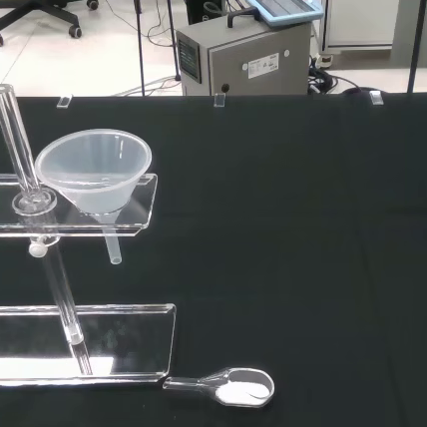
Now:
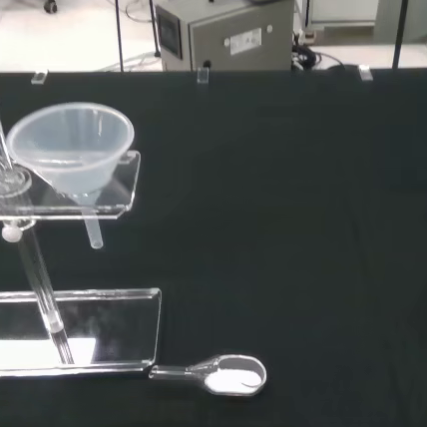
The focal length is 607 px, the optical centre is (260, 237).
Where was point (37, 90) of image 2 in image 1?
[61, 113]
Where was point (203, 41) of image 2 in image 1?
[221, 66]
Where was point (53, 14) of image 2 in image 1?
[77, 38]
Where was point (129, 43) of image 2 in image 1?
[150, 67]
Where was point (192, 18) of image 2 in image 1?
[211, 43]
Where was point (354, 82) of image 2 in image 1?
[366, 107]
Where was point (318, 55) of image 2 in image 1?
[335, 78]
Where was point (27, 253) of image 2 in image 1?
[51, 269]
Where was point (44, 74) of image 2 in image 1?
[68, 99]
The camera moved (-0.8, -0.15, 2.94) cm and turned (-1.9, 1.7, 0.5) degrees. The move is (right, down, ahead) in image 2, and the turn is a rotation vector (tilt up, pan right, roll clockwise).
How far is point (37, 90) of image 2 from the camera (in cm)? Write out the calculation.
Same point in image 1: (61, 113)
Lens distortion: small
Corrected for the turn = (61, 113) rotated by (1.9, -1.7, -0.5) degrees = (38, 92)
Disparity in y = 92 - 90 = 2 px, too small to triangulate
Estimated depth ~ 95.1 cm
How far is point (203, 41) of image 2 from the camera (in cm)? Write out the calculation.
Same point in image 1: (221, 66)
Lens distortion: small
Corrected for the turn = (221, 66) rotated by (1.9, -1.7, -0.5) degrees = (201, 44)
Disparity in y = 44 - 41 = 3 px, too small to triangulate
Estimated depth ~ 175.8 cm
